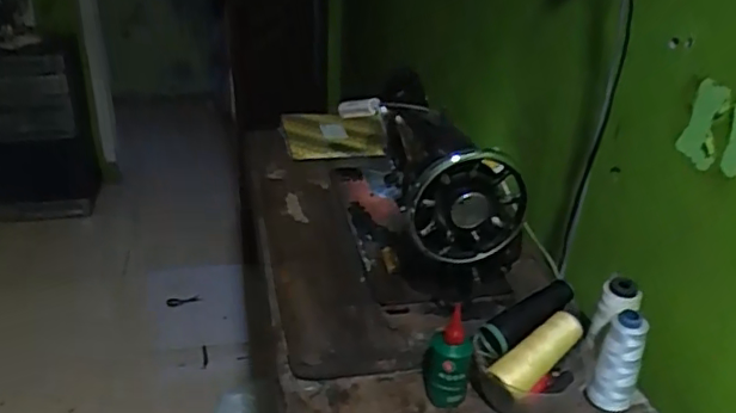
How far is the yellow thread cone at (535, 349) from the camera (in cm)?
69.8
